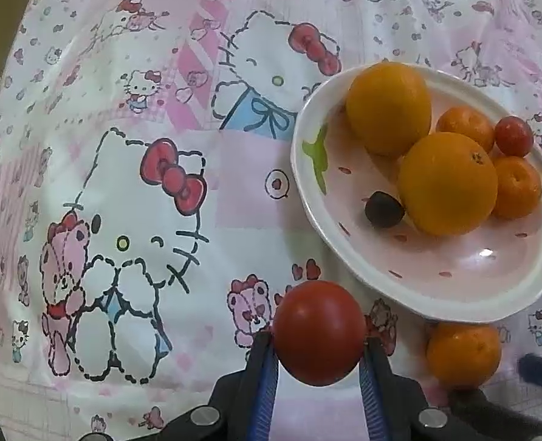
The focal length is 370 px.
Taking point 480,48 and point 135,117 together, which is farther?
point 480,48

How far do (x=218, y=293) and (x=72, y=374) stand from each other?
0.290 ft

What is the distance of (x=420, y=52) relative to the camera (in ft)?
0.912

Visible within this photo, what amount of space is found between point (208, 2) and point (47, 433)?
12.27 inches

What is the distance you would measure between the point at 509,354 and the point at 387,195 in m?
0.129

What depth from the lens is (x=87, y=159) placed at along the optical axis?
0.201 m

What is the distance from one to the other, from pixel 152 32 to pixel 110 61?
0.037 m

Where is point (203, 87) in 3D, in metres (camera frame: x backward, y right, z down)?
(-0.232, -0.045, -0.086)

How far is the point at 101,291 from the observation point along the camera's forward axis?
0.172 meters

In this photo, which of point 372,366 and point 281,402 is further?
point 281,402

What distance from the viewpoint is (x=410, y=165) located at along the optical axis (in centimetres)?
20.1

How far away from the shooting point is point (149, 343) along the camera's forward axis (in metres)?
0.165

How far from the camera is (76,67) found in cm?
24.6

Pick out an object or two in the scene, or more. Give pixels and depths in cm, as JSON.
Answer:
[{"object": "red tomato", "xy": [318, 331], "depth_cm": 10.0}, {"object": "dark grape", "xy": [383, 210], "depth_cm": 21.0}, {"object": "pink plate", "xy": [473, 281], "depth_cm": 20.4}, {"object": "pink Hello Kitty cloth", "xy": [133, 202], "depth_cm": 19.2}, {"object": "small tomato", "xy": [514, 135], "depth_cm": 21.7}]

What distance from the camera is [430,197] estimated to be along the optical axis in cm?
19.2

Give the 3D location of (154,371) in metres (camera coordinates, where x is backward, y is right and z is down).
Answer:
(-0.160, -0.056, 0.069)

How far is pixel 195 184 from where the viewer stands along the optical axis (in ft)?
0.681
